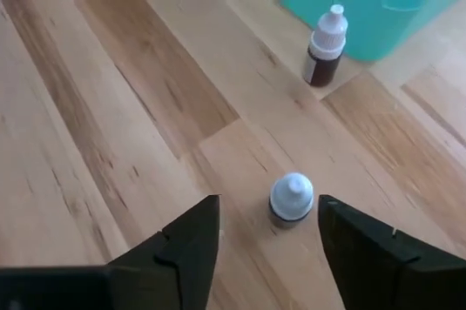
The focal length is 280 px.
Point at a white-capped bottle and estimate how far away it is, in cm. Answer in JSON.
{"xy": [326, 46], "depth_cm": 14.2}
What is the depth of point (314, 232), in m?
0.141
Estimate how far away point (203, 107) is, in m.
0.170
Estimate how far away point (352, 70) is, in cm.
17.4
